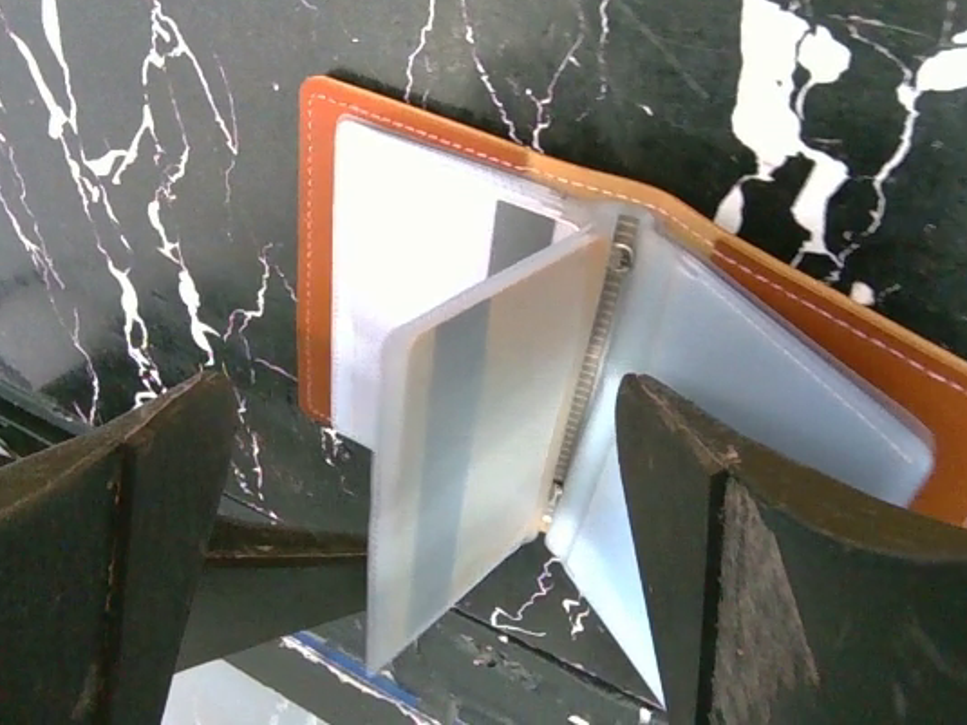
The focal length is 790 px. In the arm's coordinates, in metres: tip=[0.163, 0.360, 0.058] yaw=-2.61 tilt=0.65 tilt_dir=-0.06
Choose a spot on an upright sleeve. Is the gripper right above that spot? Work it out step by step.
Upright sleeve: pixel (470, 436)
Where the gripper would land: (523, 296)
Offset right in the picture ≈ 0.013 m (measured parallel to the ground, though from here the point appears left of the landing spot)
Offset up in the picture ≈ -0.004 m
Picture right, in the arm's axes = (cos(yaw), sin(yaw)) = (cos(-2.61), sin(-2.61)) = (-0.862, -0.507)
Picture up, in the arm's axes = (-sin(yaw), cos(yaw)) = (0.507, -0.862)
Move = offset right * picture right + offset up * picture up = 0.013 * (-0.862, -0.507) + (-0.004) * (0.507, -0.862) = (-0.013, -0.003) m
Goal = tip + move = (0.163, 0.360) + (-0.013, -0.003) = (0.150, 0.357) m
Distance to move = sqrt((-0.013)^2 + (-0.003)^2) = 0.013 m
Lined up (within 0.02 m)? 0.013 < 0.02, so yes
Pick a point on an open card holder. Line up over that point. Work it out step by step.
Open card holder: pixel (958, 396)
Where the gripper would land: (523, 296)
Offset right in the picture ≈ 0.085 m
Offset up in the picture ≈ 0.017 m (measured parallel to the ground, though from here the point appears below the landing spot)
Picture right, in the arm's axes = (cos(yaw), sin(yaw)) = (cos(-2.61), sin(-2.61)) = (-0.862, -0.507)
Picture up, in the arm's axes = (-sin(yaw), cos(yaw)) = (0.507, -0.862)
Move = offset right * picture right + offset up * picture up = 0.085 * (-0.862, -0.507) + 0.017 * (0.507, -0.862) = (-0.065, -0.058) m
Goal = tip + move = (0.163, 0.360) + (-0.065, -0.058) = (0.098, 0.302) m
Distance to move = sqrt((-0.065)^2 + (-0.058)^2) = 0.087 m
Lined up to begin with (within 0.02 m)? 0.087 >= 0.02, so no
